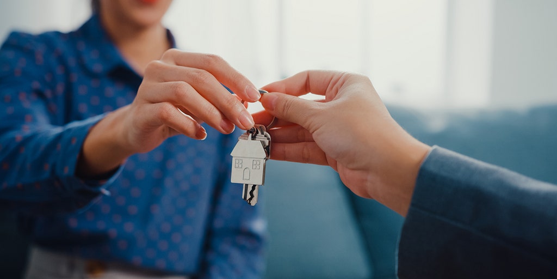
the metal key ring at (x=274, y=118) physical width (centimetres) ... 3
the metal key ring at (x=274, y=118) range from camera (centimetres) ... 50
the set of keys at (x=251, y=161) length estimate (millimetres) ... 87
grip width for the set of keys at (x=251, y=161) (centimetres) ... 3
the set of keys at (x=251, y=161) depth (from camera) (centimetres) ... 47
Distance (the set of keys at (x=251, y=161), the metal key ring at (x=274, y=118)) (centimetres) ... 5
